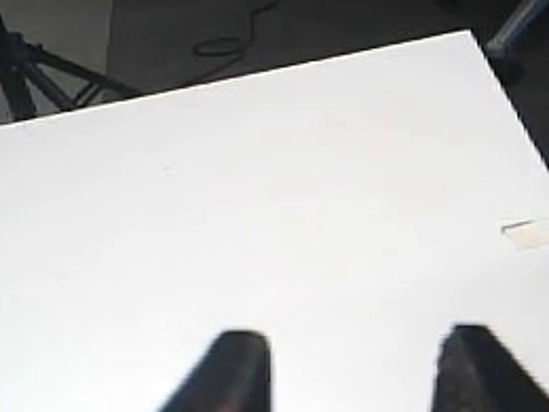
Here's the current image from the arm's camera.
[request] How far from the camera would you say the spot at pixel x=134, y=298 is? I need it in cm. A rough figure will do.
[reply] 54 centimetres
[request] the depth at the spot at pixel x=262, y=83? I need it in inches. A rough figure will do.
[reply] 27 inches
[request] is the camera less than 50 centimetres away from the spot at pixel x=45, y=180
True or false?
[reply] false
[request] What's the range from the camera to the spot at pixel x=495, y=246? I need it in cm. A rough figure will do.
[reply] 52 centimetres
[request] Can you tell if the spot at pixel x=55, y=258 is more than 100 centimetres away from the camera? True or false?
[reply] false
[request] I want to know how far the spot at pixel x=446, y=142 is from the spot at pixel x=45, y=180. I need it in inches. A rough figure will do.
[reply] 10 inches
